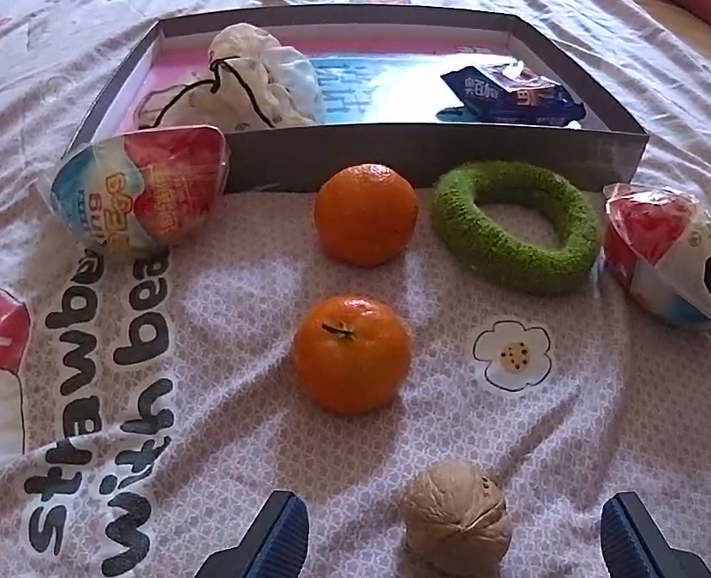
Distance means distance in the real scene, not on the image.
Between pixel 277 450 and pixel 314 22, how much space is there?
359mm

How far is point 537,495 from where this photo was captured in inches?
5.91

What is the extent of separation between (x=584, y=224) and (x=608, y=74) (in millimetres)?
274

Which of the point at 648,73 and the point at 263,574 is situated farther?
the point at 648,73

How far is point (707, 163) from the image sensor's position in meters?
0.299

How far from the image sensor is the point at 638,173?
0.285m

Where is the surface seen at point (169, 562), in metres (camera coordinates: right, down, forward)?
(-0.058, 0.076, 0.133)

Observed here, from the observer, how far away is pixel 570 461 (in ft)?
0.520

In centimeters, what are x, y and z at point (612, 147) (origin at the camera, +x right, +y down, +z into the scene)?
(13.3, -8.0, 25.3)

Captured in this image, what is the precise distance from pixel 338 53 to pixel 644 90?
246 mm

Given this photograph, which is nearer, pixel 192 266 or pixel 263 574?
pixel 263 574

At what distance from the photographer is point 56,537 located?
0.135 meters

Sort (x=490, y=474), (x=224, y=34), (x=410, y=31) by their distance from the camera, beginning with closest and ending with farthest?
1. (x=490, y=474)
2. (x=224, y=34)
3. (x=410, y=31)

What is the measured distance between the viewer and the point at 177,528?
0.463 feet

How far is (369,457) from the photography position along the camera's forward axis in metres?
0.162

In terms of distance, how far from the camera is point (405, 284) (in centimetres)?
20.9

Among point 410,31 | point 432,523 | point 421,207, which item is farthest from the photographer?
point 410,31

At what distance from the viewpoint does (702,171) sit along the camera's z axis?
28.9 cm

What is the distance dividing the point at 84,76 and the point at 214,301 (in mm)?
291

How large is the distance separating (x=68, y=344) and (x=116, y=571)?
90 mm

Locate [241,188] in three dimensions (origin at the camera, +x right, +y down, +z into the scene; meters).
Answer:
(-0.055, -0.048, 0.245)

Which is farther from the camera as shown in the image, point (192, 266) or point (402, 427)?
point (192, 266)

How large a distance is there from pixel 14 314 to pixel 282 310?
0.118 m
